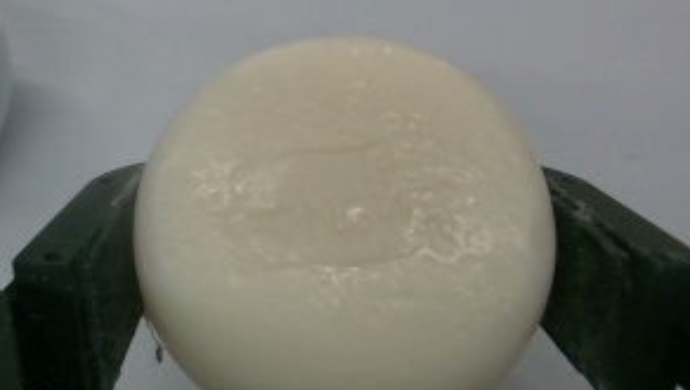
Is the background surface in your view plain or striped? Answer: Plain
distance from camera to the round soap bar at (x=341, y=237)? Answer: About 6.5 cm.
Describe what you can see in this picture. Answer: A round, cream-coloured object with a shiny, uneven top sits between two dark gripper jaws, against a plain pale grey background.
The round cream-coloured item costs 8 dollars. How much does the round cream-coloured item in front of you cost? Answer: 8 dollars
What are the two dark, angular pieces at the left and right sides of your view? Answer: Your gripper's jaws
